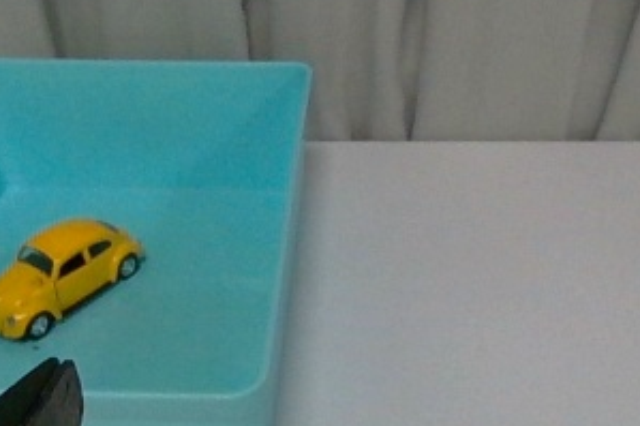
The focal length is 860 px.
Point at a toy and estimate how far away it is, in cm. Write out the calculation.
Position in the image: (69, 260)
Endpoints: (30, 239), (76, 306)
Size in pixels = sqrt((76 - 30)^2 + (306 - 239)^2) = 81 px
Real size: about 4.5 cm
Depth = focal length * real size / size in pixels = 860 * 4.5 / 81 = 47.8 cm
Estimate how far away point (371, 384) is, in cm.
45.2
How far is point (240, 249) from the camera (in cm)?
55.9
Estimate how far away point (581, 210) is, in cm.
61.9
